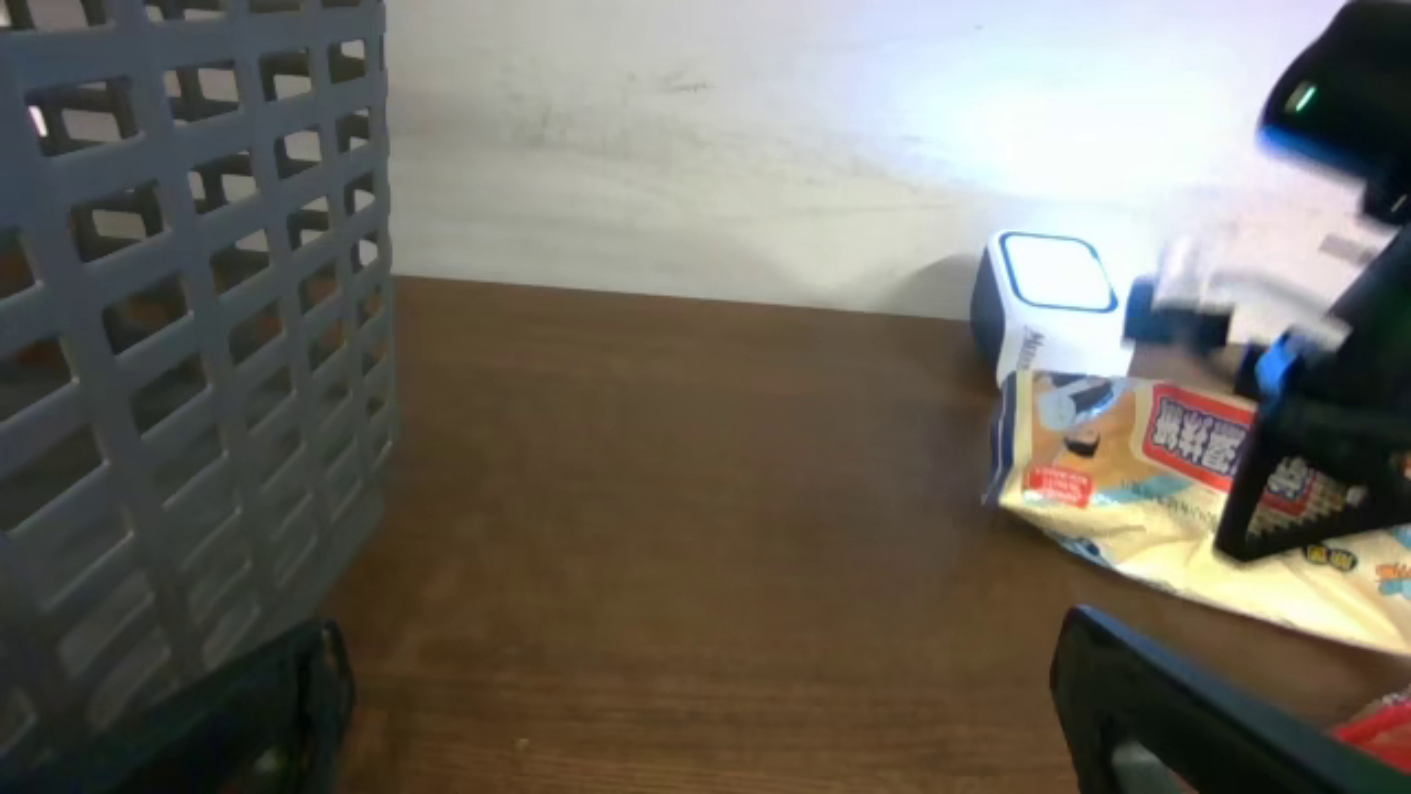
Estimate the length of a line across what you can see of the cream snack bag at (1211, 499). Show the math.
True size ≈ 10.0 cm
Opposite edges: (1184, 597), (1240, 399)
Size in the image = √((1240 − 1184)² + (597 − 399)²) = 206 px
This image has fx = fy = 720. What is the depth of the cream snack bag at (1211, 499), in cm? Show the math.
Distance = focal length × true size ÷ size in the image = 720 × 10.0 ÷ 206 = 35.0 cm
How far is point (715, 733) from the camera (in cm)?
27.4
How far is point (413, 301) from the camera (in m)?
0.59
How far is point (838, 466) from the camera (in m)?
0.43
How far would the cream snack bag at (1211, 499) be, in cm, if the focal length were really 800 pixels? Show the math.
Distance = focal length × true size ÷ size in the image = 800 × 10.0 ÷ 206 = 38.8 cm
